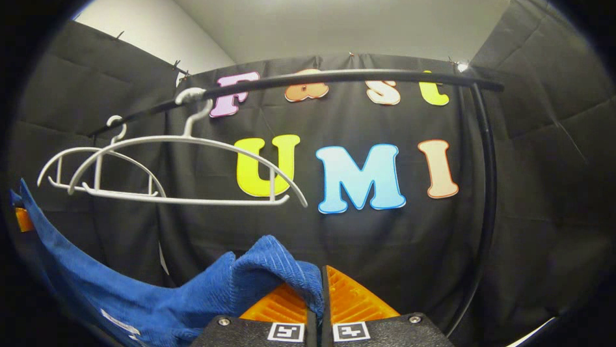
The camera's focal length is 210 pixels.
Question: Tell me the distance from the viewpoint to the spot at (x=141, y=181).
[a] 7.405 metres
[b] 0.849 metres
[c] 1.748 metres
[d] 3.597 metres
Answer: b

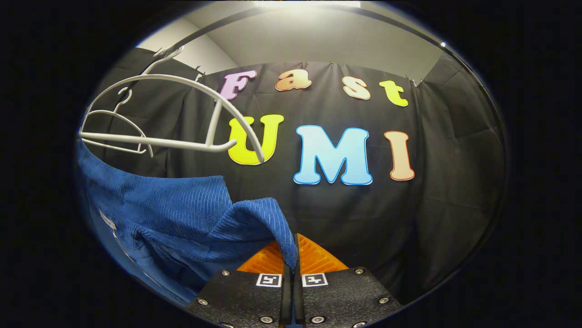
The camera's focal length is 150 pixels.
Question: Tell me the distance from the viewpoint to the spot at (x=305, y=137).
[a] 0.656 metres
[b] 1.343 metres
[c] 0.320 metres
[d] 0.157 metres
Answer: a

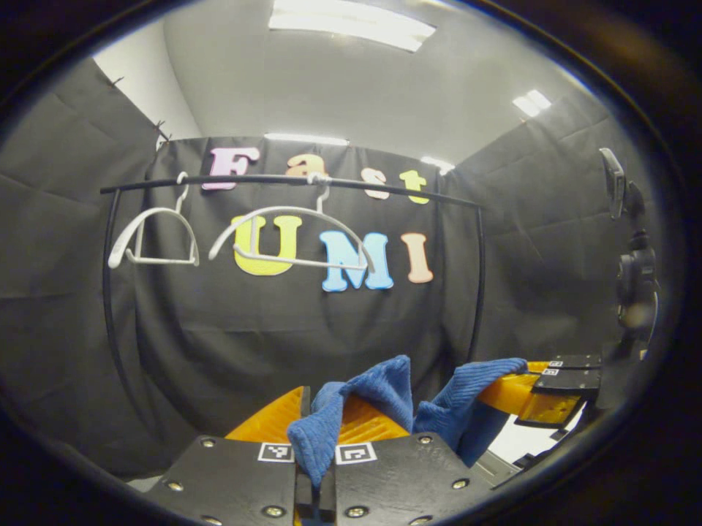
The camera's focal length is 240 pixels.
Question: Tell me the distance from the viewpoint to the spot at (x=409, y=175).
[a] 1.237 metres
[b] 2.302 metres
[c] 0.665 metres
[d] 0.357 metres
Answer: a

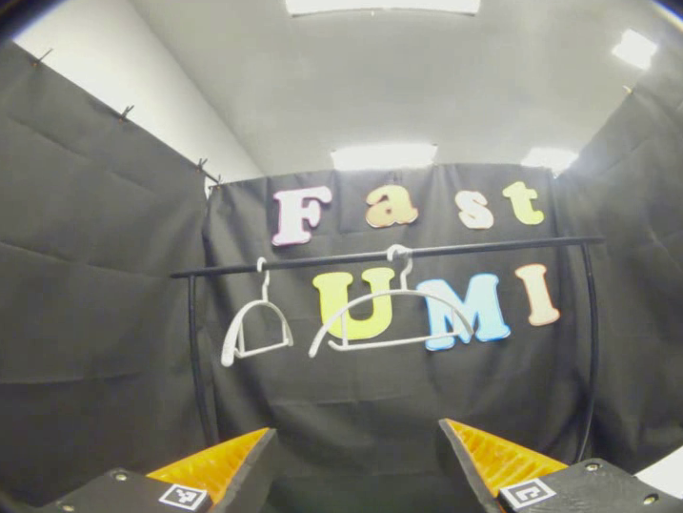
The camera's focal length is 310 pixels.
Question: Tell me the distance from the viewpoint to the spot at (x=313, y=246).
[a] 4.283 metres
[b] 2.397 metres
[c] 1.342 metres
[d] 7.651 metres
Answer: c

